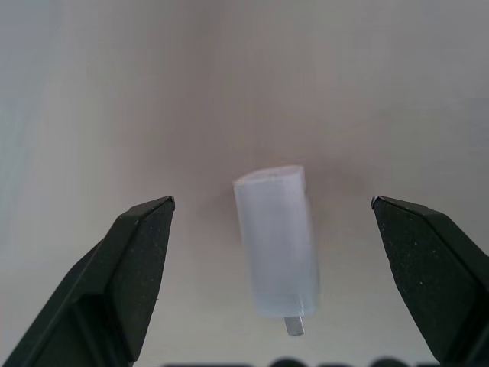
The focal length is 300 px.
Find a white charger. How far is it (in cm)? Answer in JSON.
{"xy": [276, 242], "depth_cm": 9.6}
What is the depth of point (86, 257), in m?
0.065
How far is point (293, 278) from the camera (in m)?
0.096
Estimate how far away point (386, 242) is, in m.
0.094
